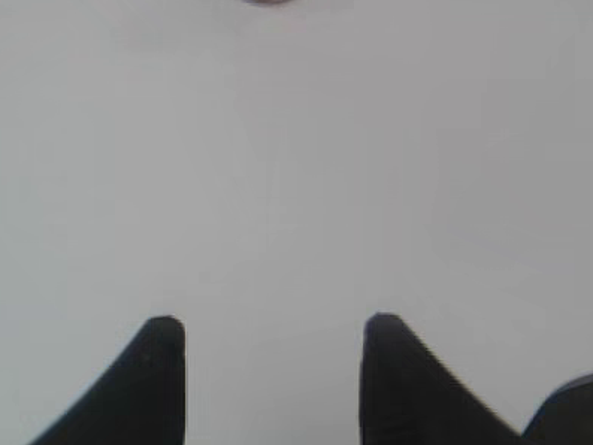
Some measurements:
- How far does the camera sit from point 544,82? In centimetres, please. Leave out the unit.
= 46.0
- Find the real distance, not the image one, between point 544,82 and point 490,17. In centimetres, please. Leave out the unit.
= 6.2
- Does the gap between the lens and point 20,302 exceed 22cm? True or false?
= True
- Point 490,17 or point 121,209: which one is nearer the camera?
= point 121,209
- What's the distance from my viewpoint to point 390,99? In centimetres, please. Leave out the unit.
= 44.8
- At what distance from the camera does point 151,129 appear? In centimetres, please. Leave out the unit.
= 42.8
